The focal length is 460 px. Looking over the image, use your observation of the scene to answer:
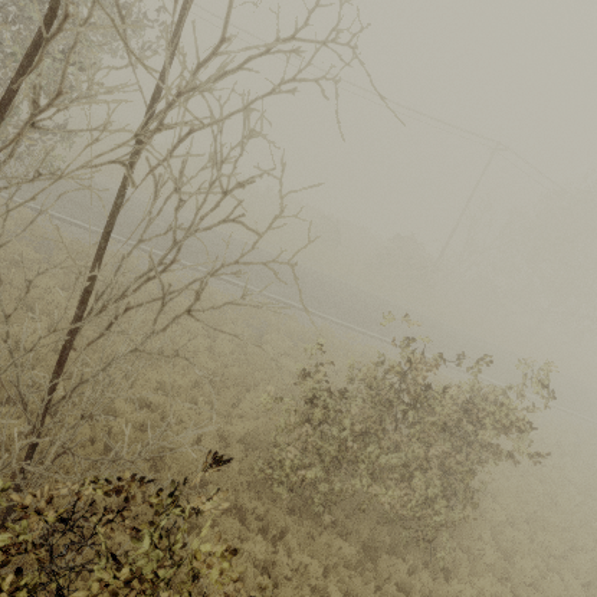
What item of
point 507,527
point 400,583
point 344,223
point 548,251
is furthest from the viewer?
point 344,223

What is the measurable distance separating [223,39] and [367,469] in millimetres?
7594

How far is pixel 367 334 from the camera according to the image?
21237 mm

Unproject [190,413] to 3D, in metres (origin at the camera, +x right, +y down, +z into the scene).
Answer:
(-2.43, 2.64, 10.77)

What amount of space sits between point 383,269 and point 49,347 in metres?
27.5

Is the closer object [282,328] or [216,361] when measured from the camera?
[216,361]

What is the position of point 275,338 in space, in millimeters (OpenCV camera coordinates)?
(-766, 1436, 16444)

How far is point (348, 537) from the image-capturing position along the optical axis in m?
9.47

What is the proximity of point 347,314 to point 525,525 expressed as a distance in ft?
39.8

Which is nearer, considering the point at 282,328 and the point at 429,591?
the point at 429,591

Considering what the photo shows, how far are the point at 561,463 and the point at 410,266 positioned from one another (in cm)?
1814

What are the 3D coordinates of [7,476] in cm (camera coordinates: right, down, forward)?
(-474, 294, 803)

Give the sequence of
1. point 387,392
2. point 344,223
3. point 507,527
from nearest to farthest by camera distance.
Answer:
point 387,392 → point 507,527 → point 344,223

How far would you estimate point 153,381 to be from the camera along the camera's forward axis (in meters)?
11.4

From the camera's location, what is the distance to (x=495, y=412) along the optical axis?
865cm

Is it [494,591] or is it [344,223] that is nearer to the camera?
[494,591]

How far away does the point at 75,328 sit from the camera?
5366 mm

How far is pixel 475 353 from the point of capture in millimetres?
25372

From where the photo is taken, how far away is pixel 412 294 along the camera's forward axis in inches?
1263

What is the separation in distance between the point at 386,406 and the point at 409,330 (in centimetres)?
1602

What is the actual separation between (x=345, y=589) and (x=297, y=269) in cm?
1860
